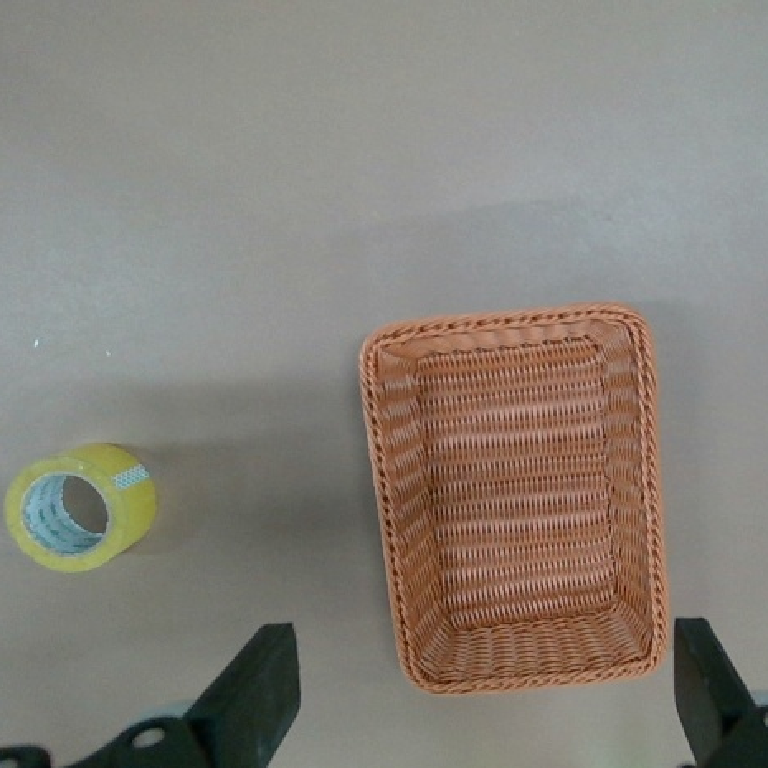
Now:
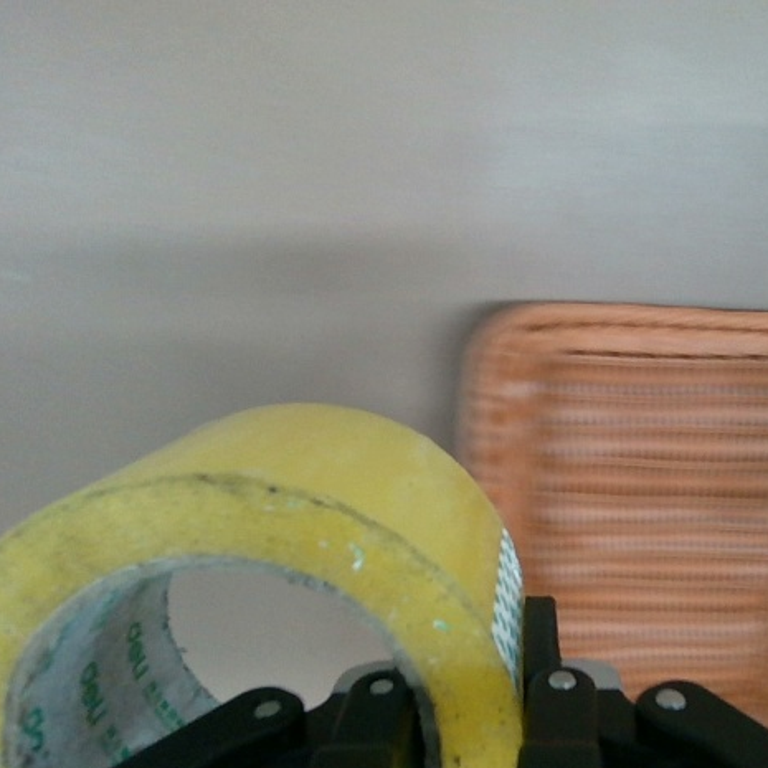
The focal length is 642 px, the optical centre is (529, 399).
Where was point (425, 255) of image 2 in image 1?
[334, 307]
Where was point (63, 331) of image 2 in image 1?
[134, 380]
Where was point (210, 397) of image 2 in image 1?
[220, 410]
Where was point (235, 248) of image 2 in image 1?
[226, 319]
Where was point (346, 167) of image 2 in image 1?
[282, 264]
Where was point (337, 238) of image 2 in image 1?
[283, 305]
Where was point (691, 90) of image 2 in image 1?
[474, 189]
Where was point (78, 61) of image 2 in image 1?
[136, 230]
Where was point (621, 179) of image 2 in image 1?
[443, 246]
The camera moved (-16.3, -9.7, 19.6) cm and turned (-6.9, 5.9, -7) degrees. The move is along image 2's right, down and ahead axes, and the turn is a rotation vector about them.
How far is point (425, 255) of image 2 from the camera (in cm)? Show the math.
Match in image 1: (334, 307)
Lens distortion: small
Corrected for the turn = (334, 307) rotated by (6.9, -5.9, 7) degrees = (271, 192)
Shift in x = 271 − 425 = -154 px
Pixels from centre = 271 − 529 = -258 px
Depth = (focal length × move right − pixels from centre × move ahead) / shift = (642 × (-16.3) − (-258) × 19.6) / (-154) = (-10464.6 − (-5056.8)) / (-154) = -5407.8 / (-154) = 35.1 cm
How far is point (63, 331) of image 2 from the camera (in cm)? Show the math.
Match in image 1: (134, 380)
Lens distortion: small
Corrected for the turn = (134, 380) rotated by (6.9, -5.9, 7) degrees = (40, 241)
Shift in y = 241 − 331 = -90 px
Pixels from centre = 241 − 399 = -158 px
Depth = (focal length × move down − pixels from centre × move ahead) / shift = (642 × (-9.7) − (-158) × 19.6) / (-90) = (-6227.4 − (-3096.8)) / (-90) = -3130.6 / (-90) = 34.8 cm
